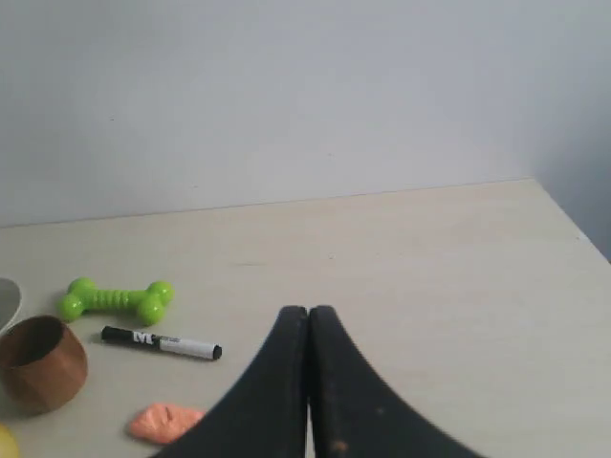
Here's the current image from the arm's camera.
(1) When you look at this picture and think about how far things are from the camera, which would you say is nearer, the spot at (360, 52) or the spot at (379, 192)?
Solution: spot at (360, 52)
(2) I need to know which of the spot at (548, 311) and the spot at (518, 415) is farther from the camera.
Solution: spot at (548, 311)
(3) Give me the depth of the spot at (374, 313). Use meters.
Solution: 0.569
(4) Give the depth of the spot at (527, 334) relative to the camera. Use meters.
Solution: 0.537
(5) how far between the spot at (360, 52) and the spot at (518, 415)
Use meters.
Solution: 0.453
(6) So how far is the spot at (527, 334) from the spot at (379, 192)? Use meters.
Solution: 0.313
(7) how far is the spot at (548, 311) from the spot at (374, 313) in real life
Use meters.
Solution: 0.201
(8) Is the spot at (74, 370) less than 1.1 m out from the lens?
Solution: Yes.
